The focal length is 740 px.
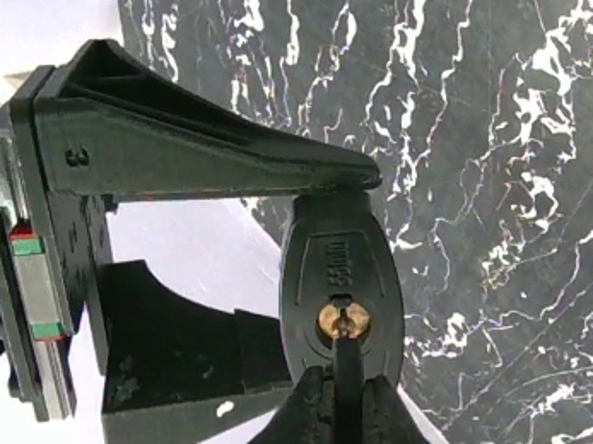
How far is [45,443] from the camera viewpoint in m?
0.730

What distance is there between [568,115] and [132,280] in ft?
0.889

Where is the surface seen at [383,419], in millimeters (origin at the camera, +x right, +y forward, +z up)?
(13, 108, -30)

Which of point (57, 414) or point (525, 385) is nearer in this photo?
point (57, 414)

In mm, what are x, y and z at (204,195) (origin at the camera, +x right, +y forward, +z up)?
(-22, 184, 6)

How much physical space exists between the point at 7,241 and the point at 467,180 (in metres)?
0.380

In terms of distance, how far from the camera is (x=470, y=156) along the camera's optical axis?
496 millimetres

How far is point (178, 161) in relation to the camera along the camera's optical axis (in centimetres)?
17.9

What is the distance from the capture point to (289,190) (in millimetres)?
186

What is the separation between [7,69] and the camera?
0.896m

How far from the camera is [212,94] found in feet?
2.606

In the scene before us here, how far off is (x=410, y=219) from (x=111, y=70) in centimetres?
39.8

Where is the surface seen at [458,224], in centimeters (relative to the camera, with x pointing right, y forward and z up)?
(12.2, 54.8, -0.2)

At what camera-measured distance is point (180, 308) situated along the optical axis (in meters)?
0.245

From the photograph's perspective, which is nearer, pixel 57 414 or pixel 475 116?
pixel 57 414

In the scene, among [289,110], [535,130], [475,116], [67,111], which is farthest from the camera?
[289,110]

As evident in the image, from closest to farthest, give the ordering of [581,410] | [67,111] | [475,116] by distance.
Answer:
1. [67,111]
2. [475,116]
3. [581,410]

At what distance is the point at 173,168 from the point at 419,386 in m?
0.611

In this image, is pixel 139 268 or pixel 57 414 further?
pixel 139 268

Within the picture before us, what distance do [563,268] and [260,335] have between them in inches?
12.16

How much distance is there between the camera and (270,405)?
0.207 m

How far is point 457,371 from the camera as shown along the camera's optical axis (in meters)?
0.658

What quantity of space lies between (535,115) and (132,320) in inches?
11.27
